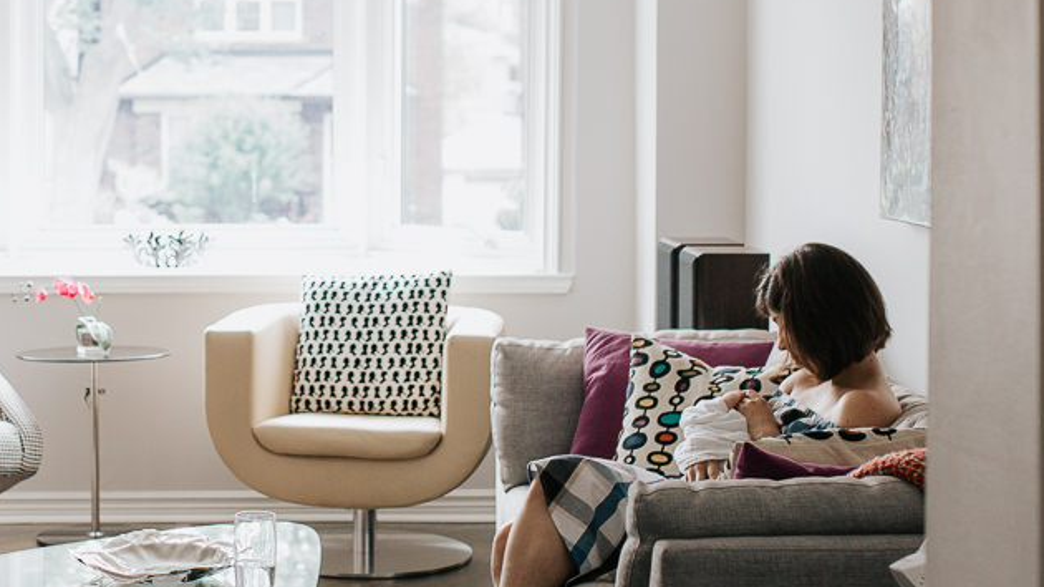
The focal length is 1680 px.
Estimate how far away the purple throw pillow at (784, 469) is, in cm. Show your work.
Edges: (731, 464), (852, 469)
Real span ≈ 20.4 cm
Span in pixels = √((852 − 731)² + (469 − 464)²) = 121 px
Depth = focal length × real span / span in pixels = 1680 × 20.4 / 121 = 283.2 cm
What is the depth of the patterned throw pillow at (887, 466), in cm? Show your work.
Edges: (855, 469), (925, 484)
Real span ≈ 11.4 cm
Span in pixels = √((925 − 855)² + (484 − 469)²) = 72 px
Depth = focal length × real span / span in pixels = 1680 × 11.4 / 72 = 266.0 cm
